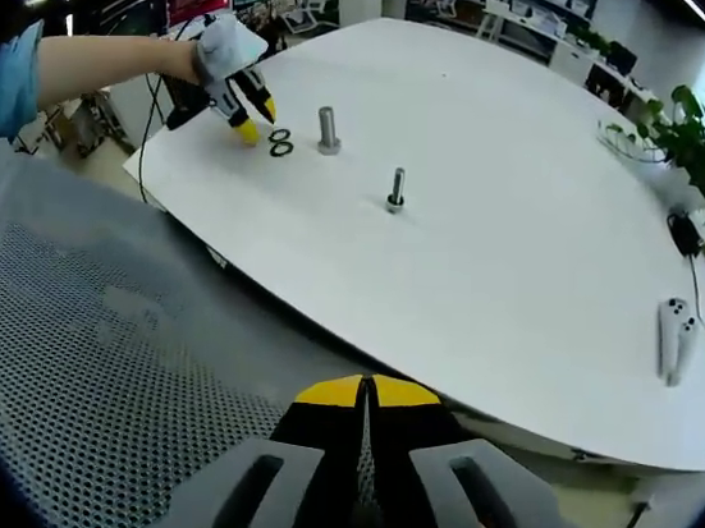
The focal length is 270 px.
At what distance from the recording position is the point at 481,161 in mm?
349

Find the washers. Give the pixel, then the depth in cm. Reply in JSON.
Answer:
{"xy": [279, 145], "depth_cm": 37.8}

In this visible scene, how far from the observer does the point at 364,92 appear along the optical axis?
44.8 cm

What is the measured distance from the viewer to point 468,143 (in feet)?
1.210

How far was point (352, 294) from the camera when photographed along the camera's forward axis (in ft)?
0.863

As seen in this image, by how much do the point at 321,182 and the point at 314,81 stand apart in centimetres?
32.9

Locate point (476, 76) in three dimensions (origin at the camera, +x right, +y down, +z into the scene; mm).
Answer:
(315, -475, 509)

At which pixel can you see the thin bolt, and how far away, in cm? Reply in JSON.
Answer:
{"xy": [397, 189], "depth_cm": 28.2}

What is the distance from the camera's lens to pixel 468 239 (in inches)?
11.31

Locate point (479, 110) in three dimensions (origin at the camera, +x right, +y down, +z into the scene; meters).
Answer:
(0.245, -0.296, 0.421)

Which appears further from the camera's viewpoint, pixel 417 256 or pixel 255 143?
pixel 255 143

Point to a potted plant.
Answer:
(694, 145)

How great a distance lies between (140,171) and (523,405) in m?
0.662

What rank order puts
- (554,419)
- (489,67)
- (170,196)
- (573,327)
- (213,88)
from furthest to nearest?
(489,67), (170,196), (213,88), (573,327), (554,419)

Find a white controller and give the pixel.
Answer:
(674,330)

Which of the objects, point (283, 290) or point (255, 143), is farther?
point (255, 143)

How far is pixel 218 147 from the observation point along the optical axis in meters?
0.390

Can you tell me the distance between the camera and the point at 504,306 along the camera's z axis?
0.249 meters

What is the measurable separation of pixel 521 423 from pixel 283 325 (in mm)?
258

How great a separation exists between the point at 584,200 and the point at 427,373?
390 mm

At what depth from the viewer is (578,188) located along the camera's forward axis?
329 mm

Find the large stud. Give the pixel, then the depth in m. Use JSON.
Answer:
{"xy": [330, 129], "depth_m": 0.330}
